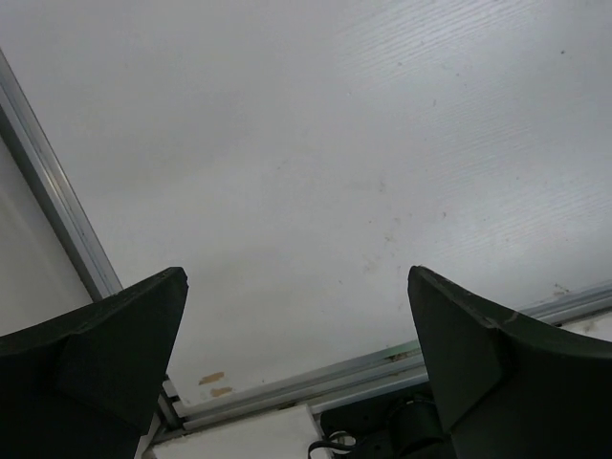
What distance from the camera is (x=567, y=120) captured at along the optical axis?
1.052 feet

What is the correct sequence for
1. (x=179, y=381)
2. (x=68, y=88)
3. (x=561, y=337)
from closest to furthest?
(x=561, y=337), (x=68, y=88), (x=179, y=381)

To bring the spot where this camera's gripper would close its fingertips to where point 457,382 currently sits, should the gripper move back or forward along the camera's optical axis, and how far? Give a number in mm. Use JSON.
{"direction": "back", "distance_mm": 47}

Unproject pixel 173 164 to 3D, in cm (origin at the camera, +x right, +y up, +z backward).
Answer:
(-12.7, 6.6, -35.1)

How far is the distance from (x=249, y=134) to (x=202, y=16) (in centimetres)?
10.5

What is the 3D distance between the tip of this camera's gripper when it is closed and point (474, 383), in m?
0.077

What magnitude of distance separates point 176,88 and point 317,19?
138 millimetres

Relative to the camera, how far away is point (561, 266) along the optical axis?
13.83 inches

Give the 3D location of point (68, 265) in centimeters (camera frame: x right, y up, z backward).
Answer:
(-27.8, -3.5, -42.9)

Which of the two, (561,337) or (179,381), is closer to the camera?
(561,337)

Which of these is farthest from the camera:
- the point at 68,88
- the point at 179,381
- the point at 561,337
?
the point at 179,381

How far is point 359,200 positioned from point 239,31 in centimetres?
18.1

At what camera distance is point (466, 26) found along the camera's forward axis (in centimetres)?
30.9

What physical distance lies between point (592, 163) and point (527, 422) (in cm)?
34.7

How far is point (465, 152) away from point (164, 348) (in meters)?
0.299

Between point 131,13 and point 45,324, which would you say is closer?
point 45,324

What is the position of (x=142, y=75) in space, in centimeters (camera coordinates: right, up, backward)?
(-14.9, 14.4, -33.3)

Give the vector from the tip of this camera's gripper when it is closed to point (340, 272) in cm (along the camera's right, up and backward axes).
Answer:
(3.7, -2.0, -21.7)

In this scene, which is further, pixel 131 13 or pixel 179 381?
pixel 179 381

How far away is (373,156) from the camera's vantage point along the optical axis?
33.8 cm

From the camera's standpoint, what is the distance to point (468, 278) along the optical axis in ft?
1.180

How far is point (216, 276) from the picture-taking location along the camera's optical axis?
0.375 metres

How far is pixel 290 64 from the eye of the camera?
12.75 inches

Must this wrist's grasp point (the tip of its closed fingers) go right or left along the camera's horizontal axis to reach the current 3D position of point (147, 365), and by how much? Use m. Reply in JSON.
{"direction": "left", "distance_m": 0.045}

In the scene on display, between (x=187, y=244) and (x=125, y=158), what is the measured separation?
0.327ft

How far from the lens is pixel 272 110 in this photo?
13.15 inches

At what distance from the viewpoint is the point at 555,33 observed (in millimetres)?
306
